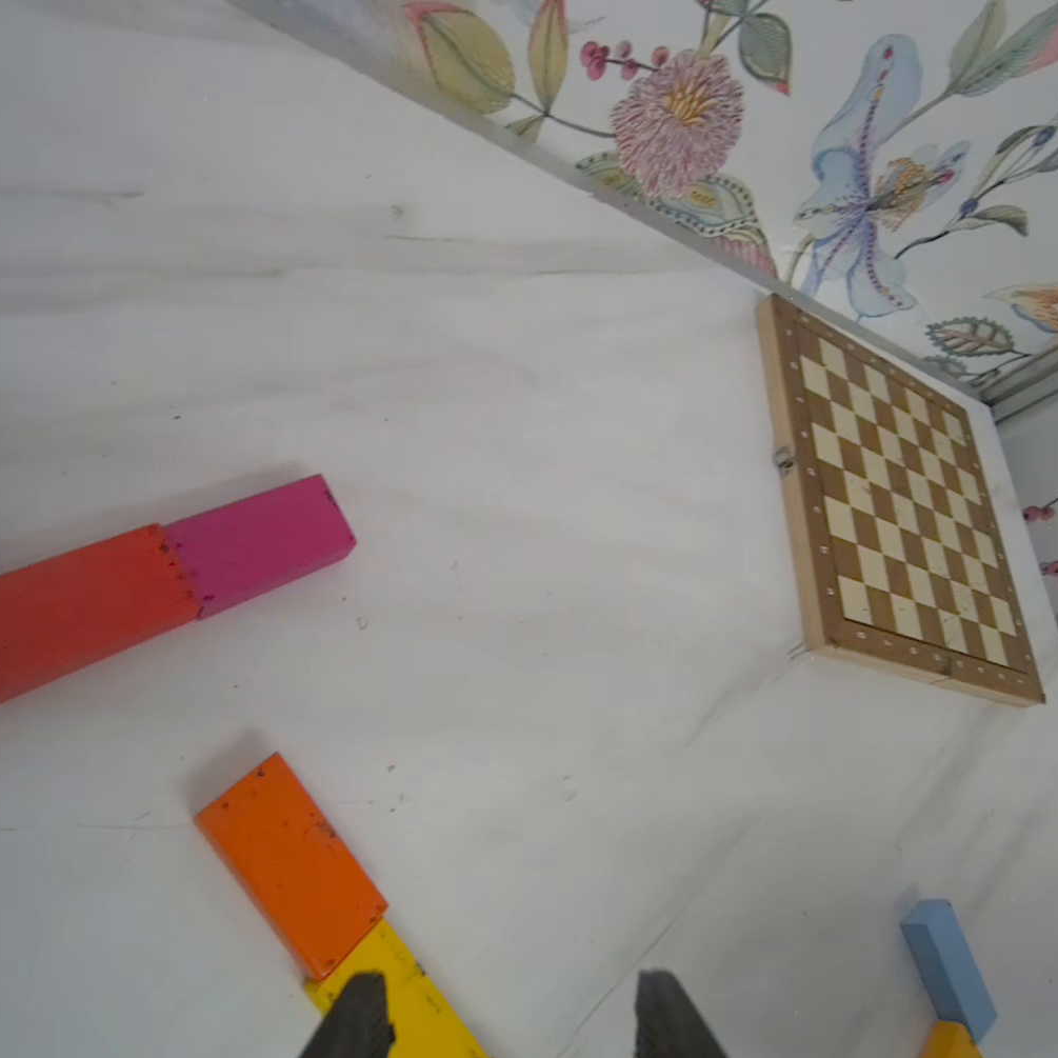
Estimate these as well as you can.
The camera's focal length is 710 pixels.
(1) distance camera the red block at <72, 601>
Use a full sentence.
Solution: The distance from the camera to the red block at <72, 601> is 0.207 meters.
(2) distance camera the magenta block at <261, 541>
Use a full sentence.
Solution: The distance from the camera to the magenta block at <261, 541> is 0.243 meters.
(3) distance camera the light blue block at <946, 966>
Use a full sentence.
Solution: The distance from the camera to the light blue block at <946, 966> is 0.365 meters.
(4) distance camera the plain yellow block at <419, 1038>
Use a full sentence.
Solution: The distance from the camera to the plain yellow block at <419, 1038> is 0.221 meters.
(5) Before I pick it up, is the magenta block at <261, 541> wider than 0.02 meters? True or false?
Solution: True
